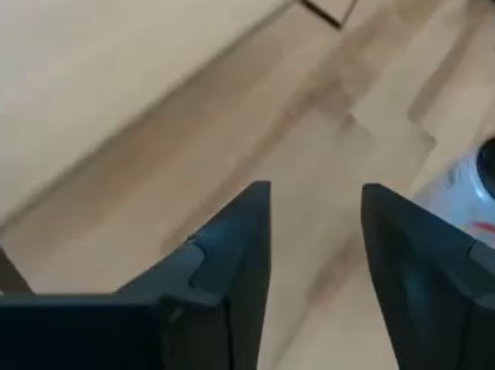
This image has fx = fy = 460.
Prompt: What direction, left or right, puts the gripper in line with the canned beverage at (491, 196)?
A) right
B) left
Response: A

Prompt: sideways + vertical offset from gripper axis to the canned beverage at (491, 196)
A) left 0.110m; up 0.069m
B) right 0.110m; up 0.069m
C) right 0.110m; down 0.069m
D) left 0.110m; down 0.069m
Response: C

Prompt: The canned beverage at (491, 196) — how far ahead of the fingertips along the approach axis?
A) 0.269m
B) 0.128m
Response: B

